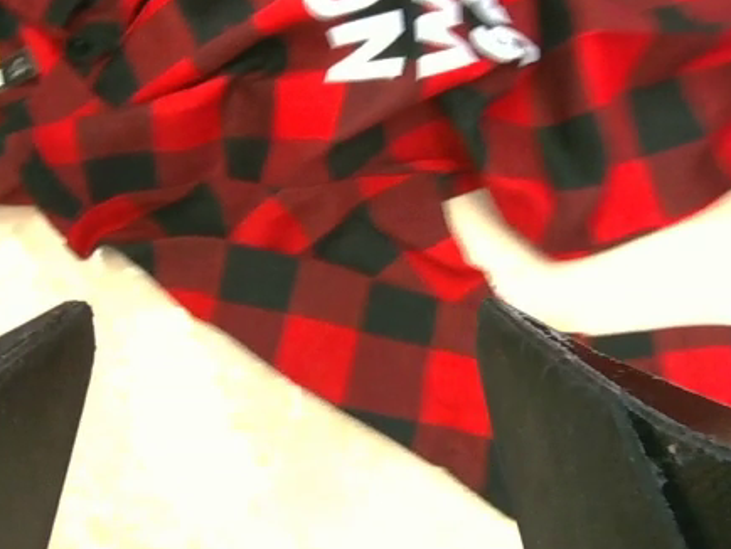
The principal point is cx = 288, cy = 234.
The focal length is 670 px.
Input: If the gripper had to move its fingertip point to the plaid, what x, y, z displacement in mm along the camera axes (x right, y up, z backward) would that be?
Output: (-48, 70, -187)
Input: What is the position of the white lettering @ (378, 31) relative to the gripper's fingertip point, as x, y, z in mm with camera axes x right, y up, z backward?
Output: (43, 112, -158)
